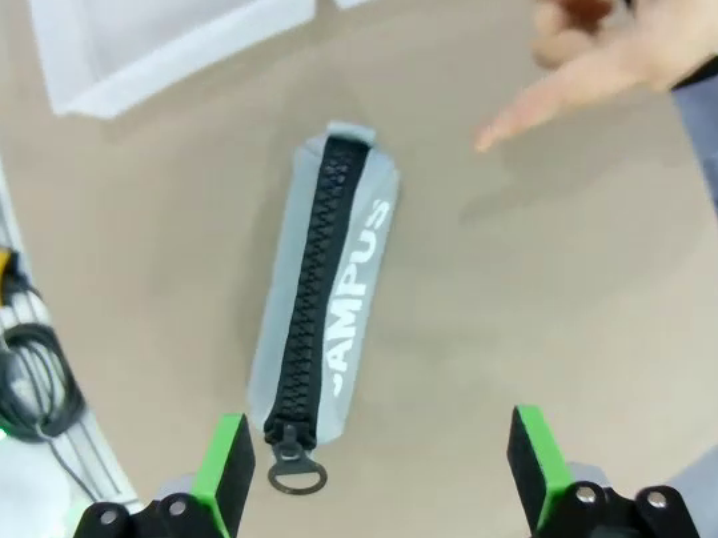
(1) Guess how far point [133, 432] is from the lens. (Unit: cm)
Solution: 37.1 cm
(2) Which sits further from the lens, the grey pouch at [325, 274] or point [69, 40]?
Solution: Point [69, 40]
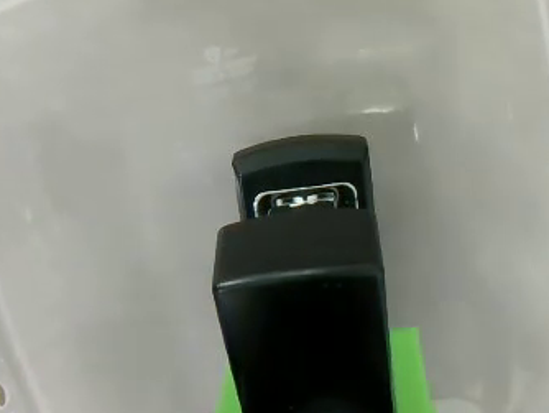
(3) Guess how far the black stapler at [301, 346] is from the lens. (Unit: cm)
Solution: 9.4 cm
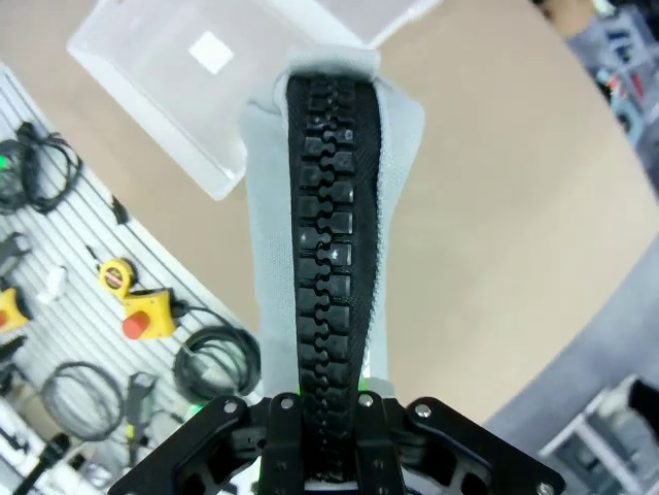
(4) Guess how far the slatted bench at [82, 309] is from the lens. (Unit: cm)
Solution: 61.0 cm
